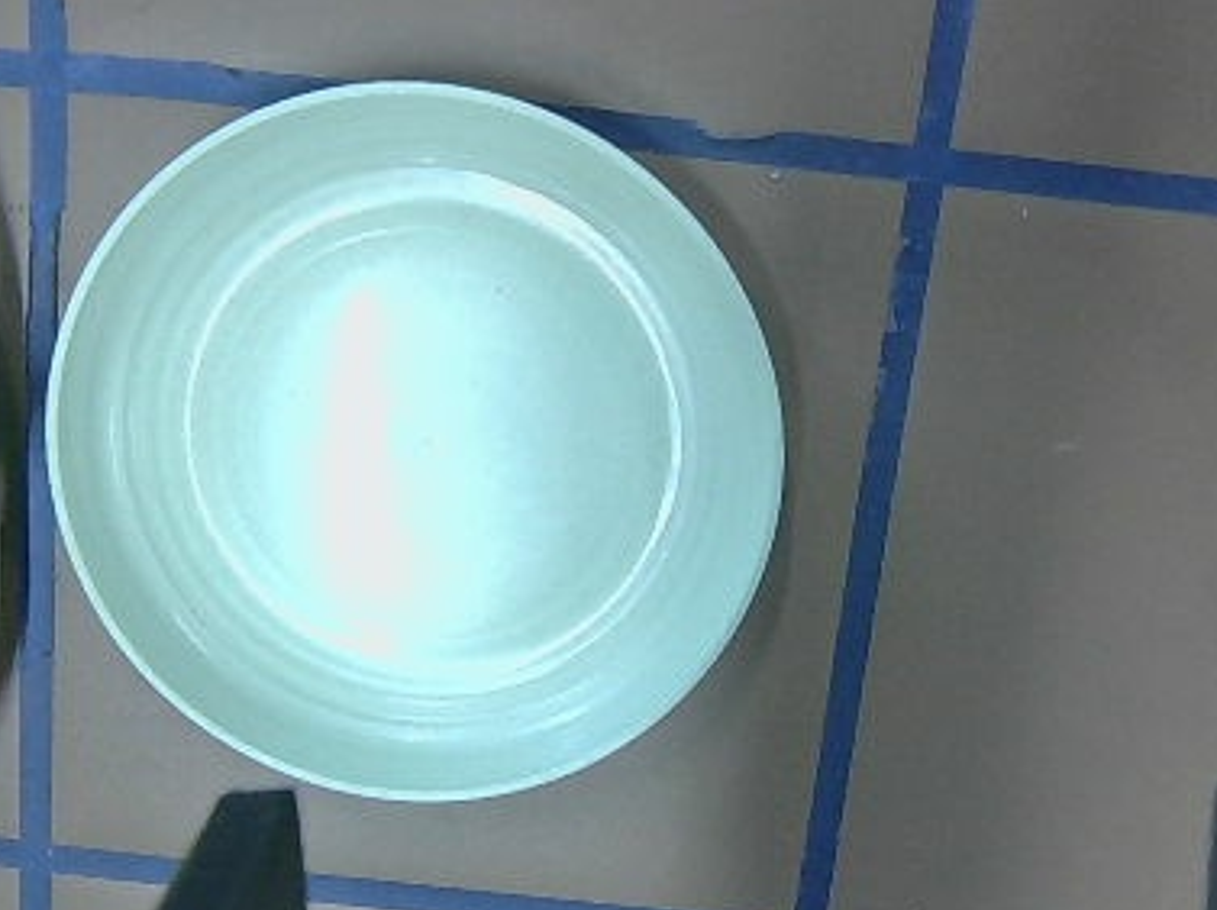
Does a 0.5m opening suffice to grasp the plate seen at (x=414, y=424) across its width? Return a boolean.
true
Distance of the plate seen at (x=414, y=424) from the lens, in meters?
0.421
